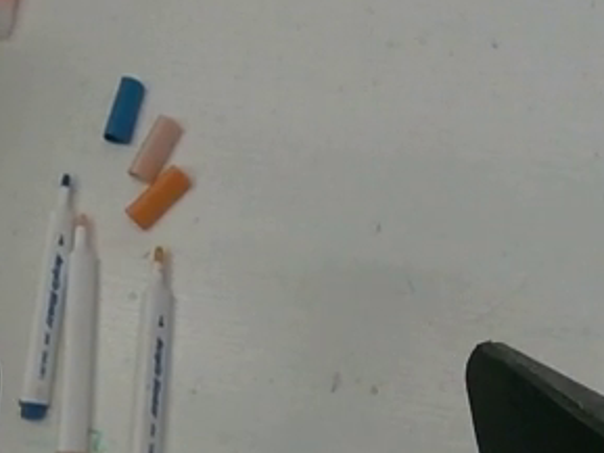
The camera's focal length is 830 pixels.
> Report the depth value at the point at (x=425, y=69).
Approximately 35.9 cm.
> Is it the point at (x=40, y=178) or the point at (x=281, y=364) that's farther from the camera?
The point at (x=40, y=178) sits farther back.
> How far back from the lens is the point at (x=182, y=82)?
The point at (x=182, y=82) sits about 38.4 cm away.
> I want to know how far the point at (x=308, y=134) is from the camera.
Estimated at 36.1 cm.
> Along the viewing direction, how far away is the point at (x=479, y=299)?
Approximately 32.3 cm.
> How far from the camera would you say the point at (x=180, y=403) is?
Around 33.4 cm.
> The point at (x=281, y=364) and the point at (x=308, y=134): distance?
Straight line: 10.1 cm.
